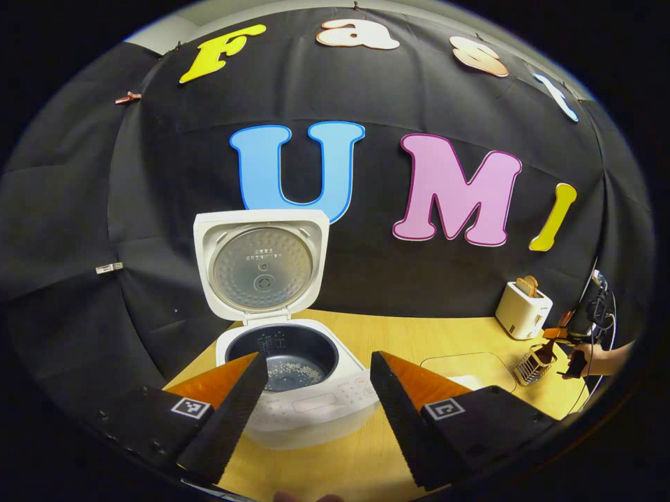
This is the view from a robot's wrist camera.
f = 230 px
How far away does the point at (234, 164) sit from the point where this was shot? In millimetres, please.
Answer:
489 millimetres
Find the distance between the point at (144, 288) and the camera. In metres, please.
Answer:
0.551 metres
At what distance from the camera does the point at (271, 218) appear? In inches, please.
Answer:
13.7 inches
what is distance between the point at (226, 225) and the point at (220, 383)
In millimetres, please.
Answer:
286 millimetres
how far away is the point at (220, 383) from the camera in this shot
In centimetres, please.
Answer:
8.8 centimetres
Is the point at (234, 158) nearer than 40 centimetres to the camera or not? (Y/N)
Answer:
N
